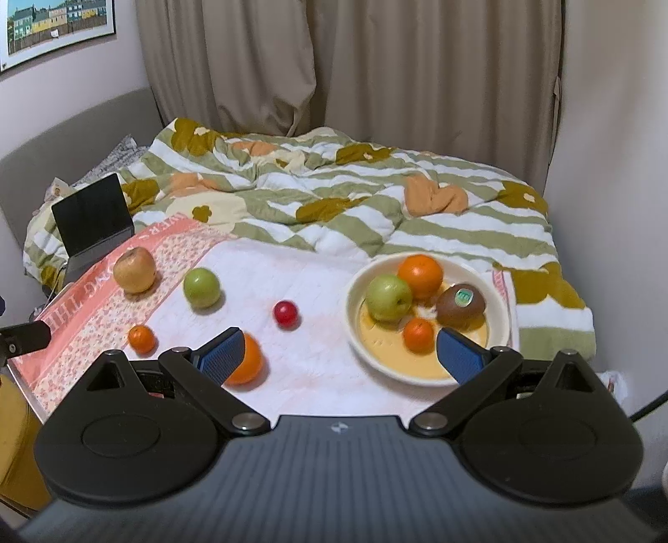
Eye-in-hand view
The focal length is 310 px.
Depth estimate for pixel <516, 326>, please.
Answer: 349 mm
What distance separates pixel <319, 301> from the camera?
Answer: 405 mm
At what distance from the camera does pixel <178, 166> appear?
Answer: 1119 mm
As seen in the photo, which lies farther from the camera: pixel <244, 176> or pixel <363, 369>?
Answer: Pixel <244, 176>
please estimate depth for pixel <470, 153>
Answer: 1353 mm
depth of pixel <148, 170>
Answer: 1106 mm
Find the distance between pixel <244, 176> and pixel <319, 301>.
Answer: 833 mm
